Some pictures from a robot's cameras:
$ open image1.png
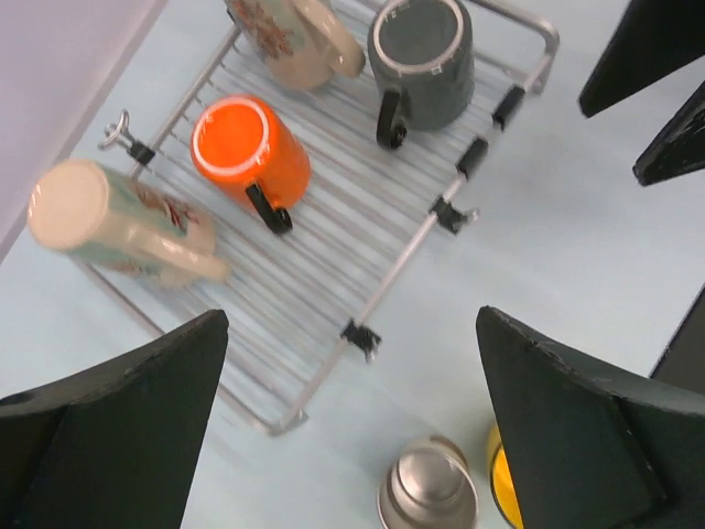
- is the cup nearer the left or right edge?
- Left.
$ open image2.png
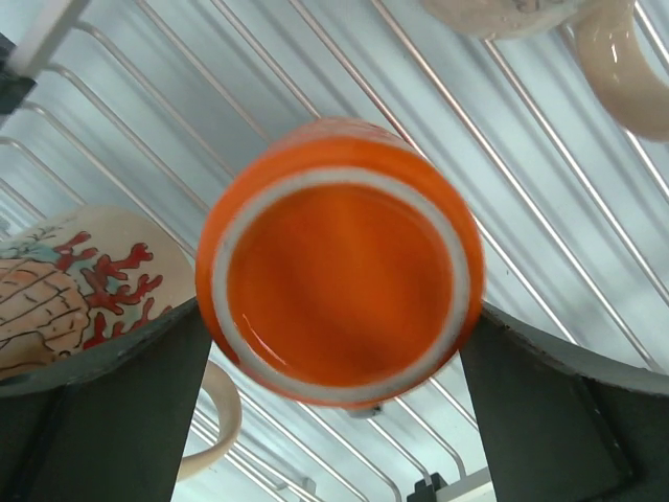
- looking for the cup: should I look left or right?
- Right.
